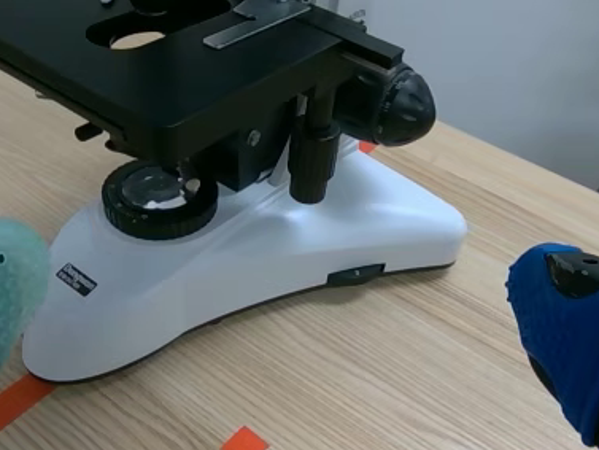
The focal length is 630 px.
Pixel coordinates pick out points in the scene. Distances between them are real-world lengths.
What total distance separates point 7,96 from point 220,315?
33.3 centimetres

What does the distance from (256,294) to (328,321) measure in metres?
0.054

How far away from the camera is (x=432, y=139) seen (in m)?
0.602

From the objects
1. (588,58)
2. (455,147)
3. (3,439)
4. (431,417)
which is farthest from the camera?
(588,58)

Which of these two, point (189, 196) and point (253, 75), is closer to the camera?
point (253, 75)

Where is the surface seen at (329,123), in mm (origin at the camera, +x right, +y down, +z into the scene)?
(16, -55, 338)

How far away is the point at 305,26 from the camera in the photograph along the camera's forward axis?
305 mm

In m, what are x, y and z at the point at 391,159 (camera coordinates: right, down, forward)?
(0.084, -0.059, 0.567)

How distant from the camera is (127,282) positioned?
33.6cm

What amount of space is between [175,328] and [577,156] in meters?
1.426

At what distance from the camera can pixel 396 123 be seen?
0.342m

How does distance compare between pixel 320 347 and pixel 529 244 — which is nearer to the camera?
pixel 320 347

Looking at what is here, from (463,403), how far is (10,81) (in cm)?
49.1

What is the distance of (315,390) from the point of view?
1.215 ft

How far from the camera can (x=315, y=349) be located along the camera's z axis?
0.394 m

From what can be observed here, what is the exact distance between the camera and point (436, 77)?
1.398 metres

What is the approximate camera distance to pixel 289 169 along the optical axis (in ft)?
1.196

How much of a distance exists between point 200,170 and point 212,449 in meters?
0.159

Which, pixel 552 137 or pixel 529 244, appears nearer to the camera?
pixel 529 244

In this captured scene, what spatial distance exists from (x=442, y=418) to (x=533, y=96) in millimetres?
1231

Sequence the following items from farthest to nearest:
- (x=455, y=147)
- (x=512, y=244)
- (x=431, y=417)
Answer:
1. (x=455, y=147)
2. (x=512, y=244)
3. (x=431, y=417)

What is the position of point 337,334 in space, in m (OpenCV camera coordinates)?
(0.025, 0.072, 0.405)

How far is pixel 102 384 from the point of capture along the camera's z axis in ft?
1.175
